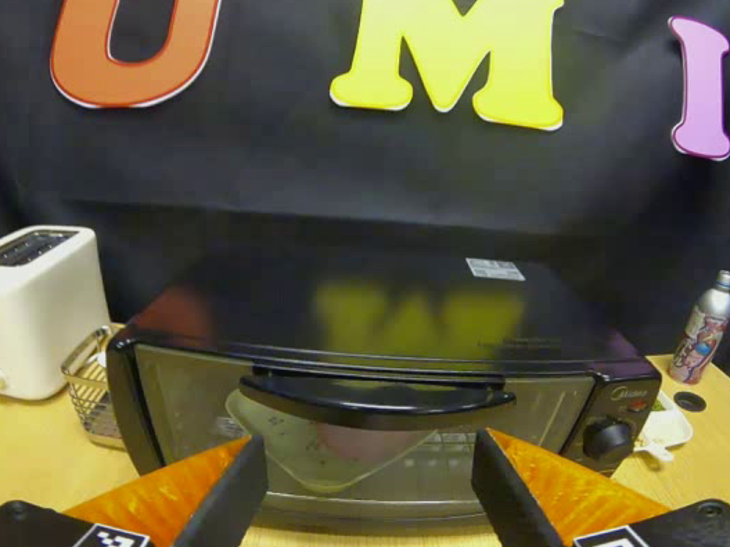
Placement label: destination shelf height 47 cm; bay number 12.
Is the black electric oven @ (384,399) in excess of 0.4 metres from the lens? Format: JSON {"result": false}
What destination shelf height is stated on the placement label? The stated destination shelf height is 47 cm.
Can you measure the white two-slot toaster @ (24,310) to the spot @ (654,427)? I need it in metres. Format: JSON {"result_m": 0.666}
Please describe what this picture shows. A black toaster oven stands on a light wooden surface before a dark backdrop with colourful letters, with a white toaster and a wire basket to its left, a metal bottle and a white dish to its right, and gripper fingers in the foreground.
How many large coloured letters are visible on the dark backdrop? There are three large coloured letters on the backdrop.
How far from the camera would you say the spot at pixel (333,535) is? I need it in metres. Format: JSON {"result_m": 0.288}
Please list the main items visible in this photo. Oven, toaster, wire basket, metal bottle, white dish, letters, gripper
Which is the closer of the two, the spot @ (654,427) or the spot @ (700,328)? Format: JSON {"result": "spot @ (654,427)"}
